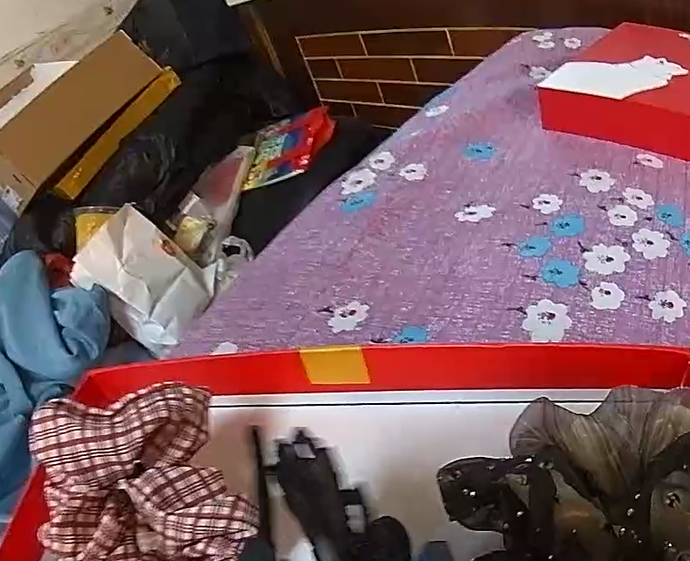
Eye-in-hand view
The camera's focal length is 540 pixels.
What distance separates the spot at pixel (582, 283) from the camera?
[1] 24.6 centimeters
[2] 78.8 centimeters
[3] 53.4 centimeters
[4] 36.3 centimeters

1

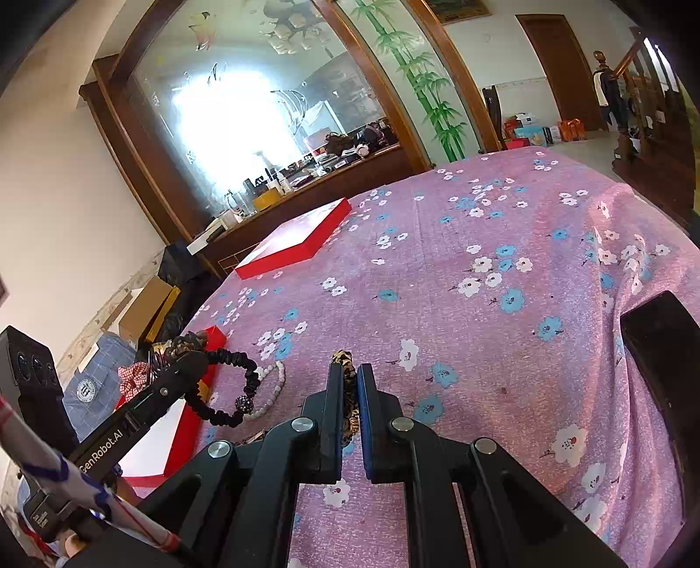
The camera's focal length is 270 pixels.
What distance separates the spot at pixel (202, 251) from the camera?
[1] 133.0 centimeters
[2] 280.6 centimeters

1

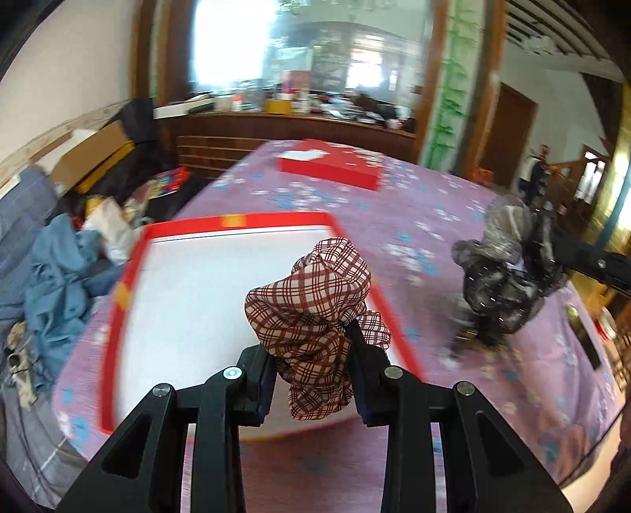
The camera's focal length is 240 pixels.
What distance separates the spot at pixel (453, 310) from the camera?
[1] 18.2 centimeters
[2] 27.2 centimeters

2

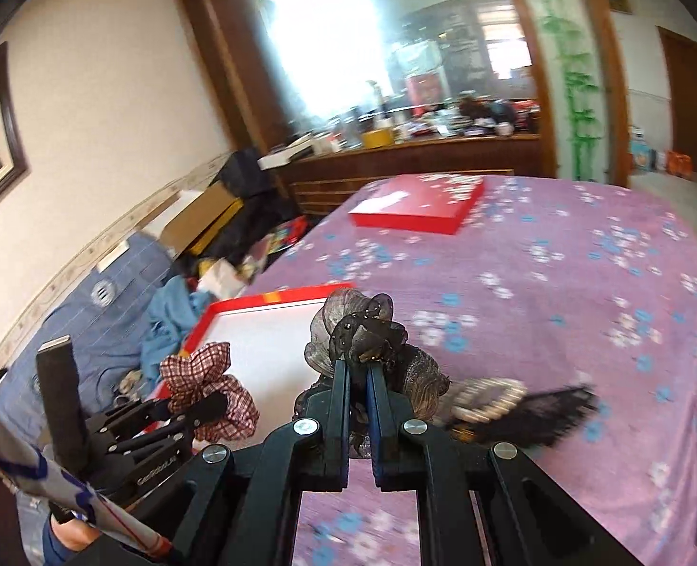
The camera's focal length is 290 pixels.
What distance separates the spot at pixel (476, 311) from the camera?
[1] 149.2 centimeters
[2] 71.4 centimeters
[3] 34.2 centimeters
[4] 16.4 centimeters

3

